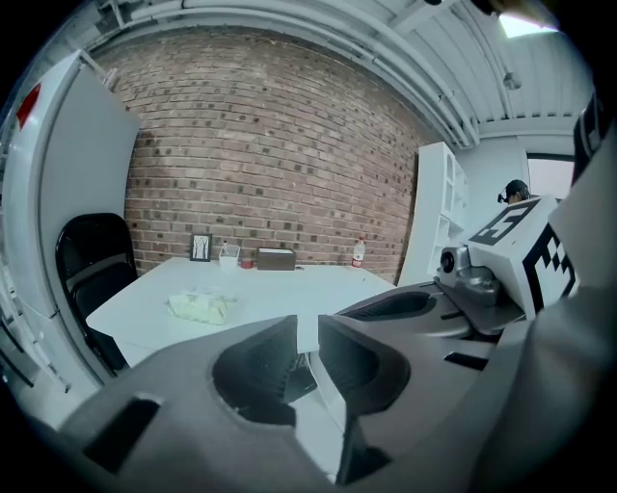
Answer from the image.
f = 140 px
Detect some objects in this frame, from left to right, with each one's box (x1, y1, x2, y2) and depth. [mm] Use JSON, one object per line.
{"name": "black picture frame", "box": [189, 233, 212, 262], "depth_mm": 670}
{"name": "white basket", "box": [219, 245, 240, 272], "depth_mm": 651}
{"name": "brown box", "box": [256, 247, 296, 271], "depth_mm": 716}
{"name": "plastic bottle", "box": [352, 236, 365, 268], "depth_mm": 870}

